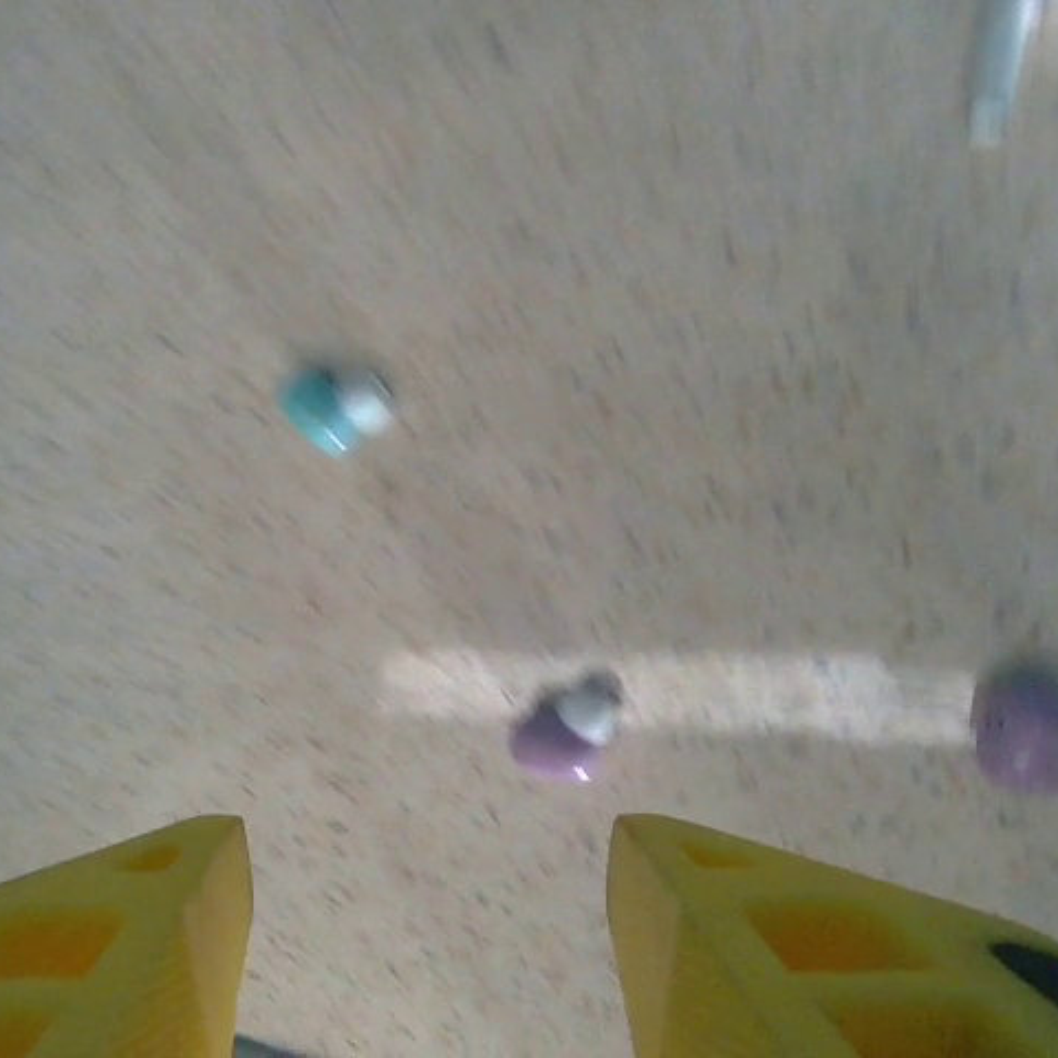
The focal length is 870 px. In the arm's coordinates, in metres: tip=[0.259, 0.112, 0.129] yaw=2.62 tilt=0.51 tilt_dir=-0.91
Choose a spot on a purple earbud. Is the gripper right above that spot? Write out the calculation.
Purple earbud: pixel (563, 732)
Where the gripper would land: (663, 570)
Error right in the image ≈ -0.019 m
Error up in the image ≈ -0.040 m
Image right, in the arm's axes = (cos(yaw), sin(yaw)) = (cos(2.62), sin(2.62)) = (-0.867, 0.498)
Image up, in the arm's axes = (-sin(yaw), cos(yaw)) = (-0.498, -0.867)
Move = error right * image right + error up * image up = -0.019 * (-0.867, 0.498) + (-0.040) * (-0.498, -0.867) = (0.036, 0.025) m
New position = tip + move = (0.259, 0.112) + (0.036, 0.025) = (0.295, 0.137) m
Distance to move = sqrt(0.036^2 + 0.025^2) = 0.044 m
Lined up (within 0.02 m)? 0.044 >= 0.02, so no
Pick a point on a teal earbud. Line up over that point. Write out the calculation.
Teal earbud: pixel (336, 408)
Where the gripper would land: (663, 570)
Error right in the image ≈ -0.076 m
Error up in the image ≈ 0.034 m
Image right, in the arm's axes = (cos(yaw), sin(yaw)) = (cos(2.62), sin(2.62)) = (-0.867, 0.498)
Image up, in the arm's axes = (-sin(yaw), cos(yaw)) = (-0.498, -0.867)
Move = error right * image right + error up * image up = -0.076 * (-0.867, 0.498) + 0.034 * (-0.498, -0.867) = (0.049, -0.067) m
New position = tip + move = (0.259, 0.112) + (0.049, -0.067) = (0.308, 0.045) m
Distance to move = sqrt(0.049^2 + (-0.067)^2) = 0.083 m
Lined up to begin with (within 0.02 m)? 0.083 >= 0.02, so no
